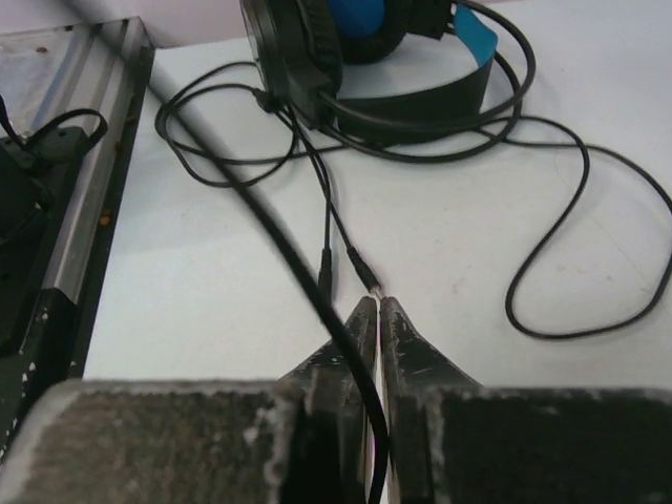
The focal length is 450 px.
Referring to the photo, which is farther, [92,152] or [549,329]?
[92,152]

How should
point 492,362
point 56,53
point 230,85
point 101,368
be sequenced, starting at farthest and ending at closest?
point 56,53 > point 230,85 > point 101,368 > point 492,362

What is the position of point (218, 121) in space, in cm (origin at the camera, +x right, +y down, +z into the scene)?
(-9.5, -10.7, 37.9)

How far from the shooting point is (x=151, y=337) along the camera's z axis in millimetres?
257

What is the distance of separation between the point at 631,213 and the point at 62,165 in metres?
0.40

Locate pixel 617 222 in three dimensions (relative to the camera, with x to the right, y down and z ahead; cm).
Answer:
(17.6, -1.9, 26.6)

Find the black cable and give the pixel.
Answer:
(288, 249)

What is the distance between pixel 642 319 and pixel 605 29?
1.082 feet

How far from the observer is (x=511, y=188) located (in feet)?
0.96

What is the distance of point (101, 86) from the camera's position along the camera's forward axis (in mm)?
430

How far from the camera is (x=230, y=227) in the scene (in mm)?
301

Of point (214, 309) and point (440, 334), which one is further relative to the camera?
point (214, 309)

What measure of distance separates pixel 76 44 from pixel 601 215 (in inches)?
20.49

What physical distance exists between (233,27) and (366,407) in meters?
0.56

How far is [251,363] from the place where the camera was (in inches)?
9.40

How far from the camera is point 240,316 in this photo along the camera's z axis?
0.26 meters

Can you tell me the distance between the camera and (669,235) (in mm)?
255

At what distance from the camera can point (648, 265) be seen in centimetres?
24.4
